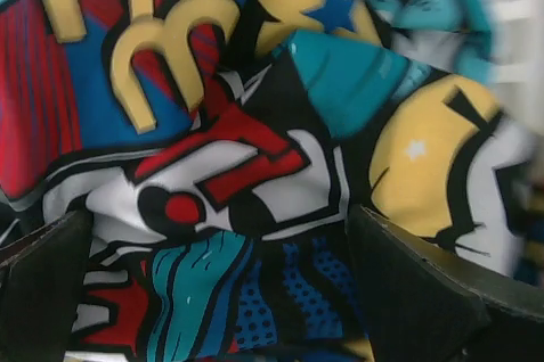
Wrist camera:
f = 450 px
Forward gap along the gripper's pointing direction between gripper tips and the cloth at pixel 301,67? 0.9 in
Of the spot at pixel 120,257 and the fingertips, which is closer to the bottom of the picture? the spot at pixel 120,257
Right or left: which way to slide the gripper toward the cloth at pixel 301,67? right
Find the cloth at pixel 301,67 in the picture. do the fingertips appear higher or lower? lower
